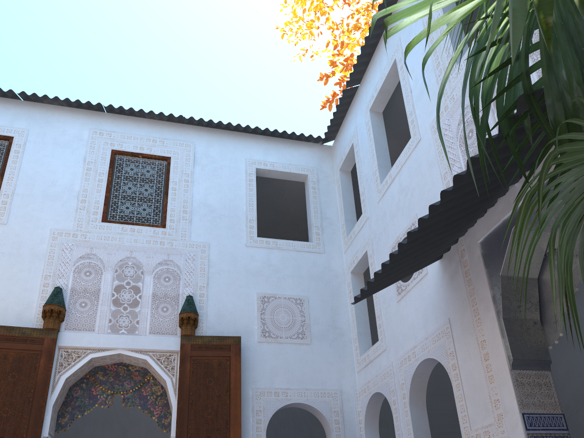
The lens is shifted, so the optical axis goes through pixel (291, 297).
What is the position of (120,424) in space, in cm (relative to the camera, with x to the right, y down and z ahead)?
(-224, 165, 652)

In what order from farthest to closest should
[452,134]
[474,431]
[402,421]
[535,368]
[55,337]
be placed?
[55,337] > [402,421] > [452,134] > [474,431] > [535,368]

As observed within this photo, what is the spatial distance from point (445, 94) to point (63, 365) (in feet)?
12.8

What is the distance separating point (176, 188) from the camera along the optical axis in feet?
18.2

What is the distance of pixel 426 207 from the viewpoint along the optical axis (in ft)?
12.9

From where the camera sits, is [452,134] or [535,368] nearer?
[535,368]

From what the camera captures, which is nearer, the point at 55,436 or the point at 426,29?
the point at 426,29

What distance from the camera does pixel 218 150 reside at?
19.5ft

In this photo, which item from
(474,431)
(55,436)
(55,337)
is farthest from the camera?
(55,436)

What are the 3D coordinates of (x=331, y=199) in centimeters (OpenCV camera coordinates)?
(48, -120, 606)

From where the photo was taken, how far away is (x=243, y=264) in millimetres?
5360

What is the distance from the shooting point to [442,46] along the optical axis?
151 inches

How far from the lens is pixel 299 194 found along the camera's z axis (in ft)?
24.0

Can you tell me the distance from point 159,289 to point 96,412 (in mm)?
2505

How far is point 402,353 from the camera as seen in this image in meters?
4.15

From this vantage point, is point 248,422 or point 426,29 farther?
point 248,422

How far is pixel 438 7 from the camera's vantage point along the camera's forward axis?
1.70 metres

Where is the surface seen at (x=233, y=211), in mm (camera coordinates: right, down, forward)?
(-658, -969, 5625)

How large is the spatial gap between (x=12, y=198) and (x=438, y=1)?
4.70 meters

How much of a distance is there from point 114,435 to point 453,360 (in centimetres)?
475

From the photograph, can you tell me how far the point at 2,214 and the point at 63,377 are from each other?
1818 millimetres

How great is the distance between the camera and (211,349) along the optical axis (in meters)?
4.76

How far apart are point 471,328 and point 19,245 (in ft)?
13.7
